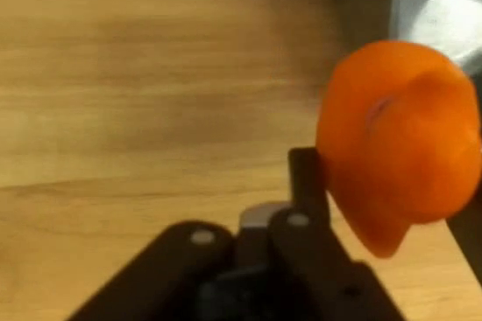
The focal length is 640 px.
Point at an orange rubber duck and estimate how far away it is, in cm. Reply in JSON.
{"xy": [400, 153], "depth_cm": 13.6}
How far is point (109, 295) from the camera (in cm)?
10.2
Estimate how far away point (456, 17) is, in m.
0.25
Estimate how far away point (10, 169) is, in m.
0.25
